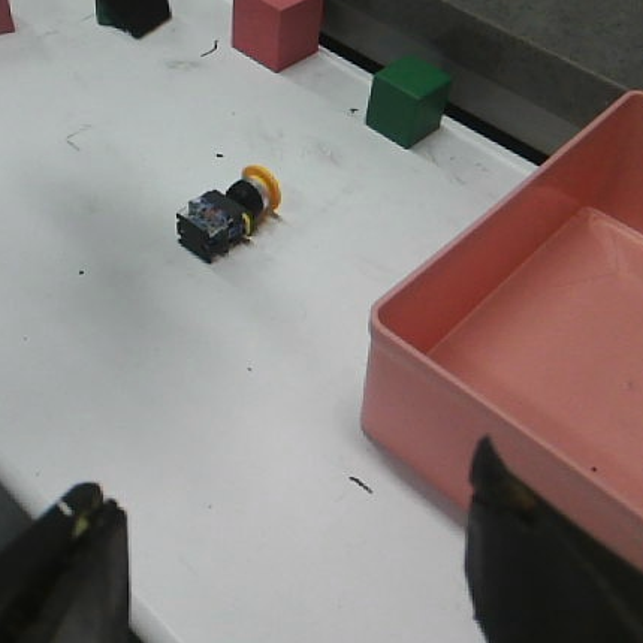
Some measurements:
Q1. how far the pink bin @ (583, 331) from gripper fingers
[metres] Roughly is fine. Just the number.
A1. 0.44

